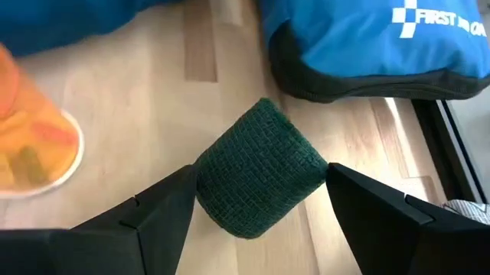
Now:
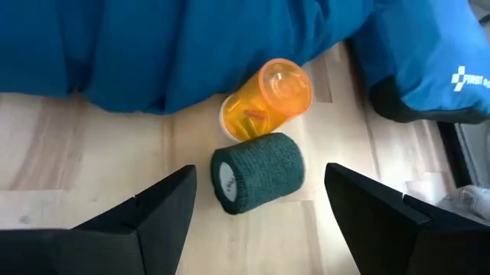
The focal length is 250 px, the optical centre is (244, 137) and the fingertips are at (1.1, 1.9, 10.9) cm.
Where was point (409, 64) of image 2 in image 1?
[313, 0]
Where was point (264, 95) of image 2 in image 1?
out of view
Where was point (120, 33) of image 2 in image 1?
out of view
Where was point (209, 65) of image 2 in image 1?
out of view
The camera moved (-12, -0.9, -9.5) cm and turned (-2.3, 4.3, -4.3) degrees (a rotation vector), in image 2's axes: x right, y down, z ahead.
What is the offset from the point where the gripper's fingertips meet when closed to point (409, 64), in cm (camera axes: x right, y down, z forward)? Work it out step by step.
Same point in image 1: (313, 0)
Lens distortion: small
Without the rotation = (313, 0) rotated by (2.3, -4.3, 4.3) degrees = (305, -6)
Parallax in x = 305 - 409 = -104 px
Pixels from centre = 305 - 244 = 61 px
Depth = (focal length × move right - pixels from centre × move ahead) / parallax = (250 × (-12) - 61 × (-9.5)) / (-104) = (-3000 - (-579.5)) / (-104) = -2420.5 / (-104) = 23.3 cm
Right of the camera ≈ 15.7 cm
Down from the camera ≈ -6.9 cm
Offset = (right, down, depth) - fingertips = (15.7, -6.9, 23.3) - (1.1, 1.9, 10.9) = (14.6, -8.8, 12.4) cm
Is that point where the fingertips would close? no
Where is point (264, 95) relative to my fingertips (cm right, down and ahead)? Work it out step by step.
Same point in image 1: out of view, so can't triangulate
Depth by eye ≈ 14.6 cm
Right of the camera = (x - centre x) × depth / focal length = (264 - 244) × 14.6 / 250 = 1.2 cm
Down from the camera = (y - centre y) × depth / focal length = (95 - 137) × 14.6 / 250 = -2.5 cm
Offset = (right, down, depth) - fingertips = (1.2, -2.5, 14.6) - (1.1, 1.9, 10.9) = (0.1, -4.4, 3.7) cm
Is that point where the fingertips would close? no
